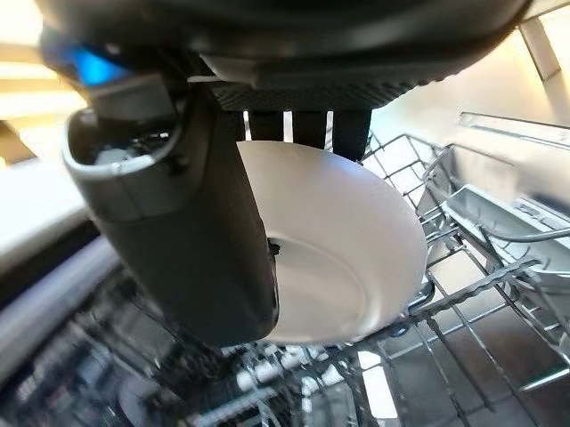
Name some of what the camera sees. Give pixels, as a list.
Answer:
- plate (347, 258)

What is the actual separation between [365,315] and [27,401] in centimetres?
21.4

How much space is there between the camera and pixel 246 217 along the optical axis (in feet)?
0.210

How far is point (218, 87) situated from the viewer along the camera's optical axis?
7.1 cm

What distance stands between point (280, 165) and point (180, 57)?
6.1 cm

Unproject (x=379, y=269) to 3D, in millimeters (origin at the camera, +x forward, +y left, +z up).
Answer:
(114, -40, -20)

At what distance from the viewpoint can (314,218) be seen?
0.102 meters

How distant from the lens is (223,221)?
5.6 centimetres

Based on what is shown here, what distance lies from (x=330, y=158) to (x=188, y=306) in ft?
0.241

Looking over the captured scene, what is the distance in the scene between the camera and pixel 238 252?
0.063m

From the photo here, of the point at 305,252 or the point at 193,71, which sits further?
the point at 305,252

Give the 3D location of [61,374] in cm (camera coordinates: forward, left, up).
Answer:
(18.8, 15.6, -10.6)

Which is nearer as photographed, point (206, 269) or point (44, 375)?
point (206, 269)

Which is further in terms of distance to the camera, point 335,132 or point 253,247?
point 335,132

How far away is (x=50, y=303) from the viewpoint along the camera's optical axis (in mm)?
189

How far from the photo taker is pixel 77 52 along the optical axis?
0.139 feet

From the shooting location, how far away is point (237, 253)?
0.206 ft

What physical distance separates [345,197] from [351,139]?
0.031 m
